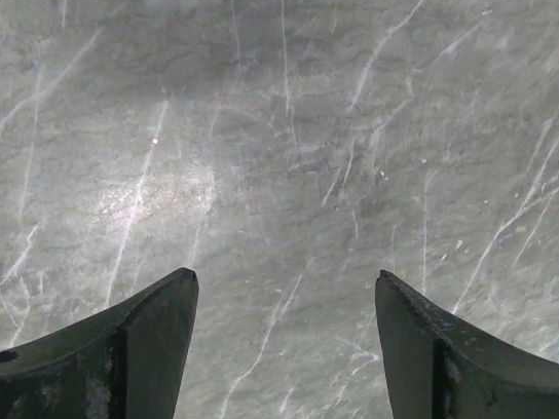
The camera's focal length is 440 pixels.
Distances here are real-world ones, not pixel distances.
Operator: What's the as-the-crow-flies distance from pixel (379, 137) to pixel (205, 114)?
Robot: Estimated: 9.7 cm.
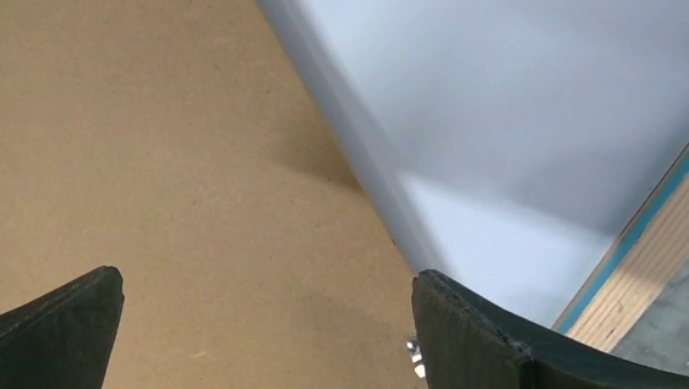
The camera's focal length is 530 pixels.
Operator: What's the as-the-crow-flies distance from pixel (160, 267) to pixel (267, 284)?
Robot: Estimated: 5.1 cm.
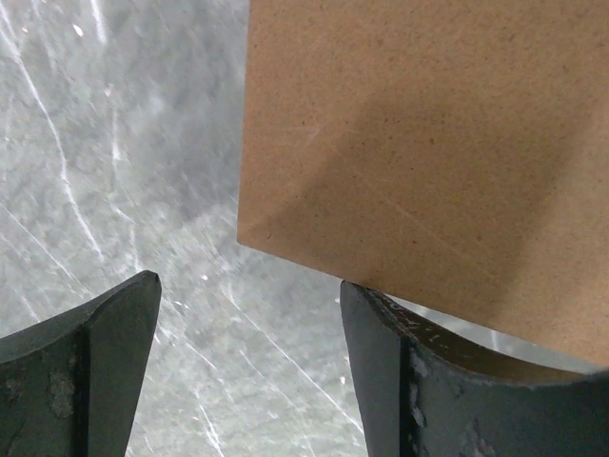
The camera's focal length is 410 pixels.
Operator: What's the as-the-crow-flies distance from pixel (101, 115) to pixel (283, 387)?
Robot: Estimated: 14.6 cm.
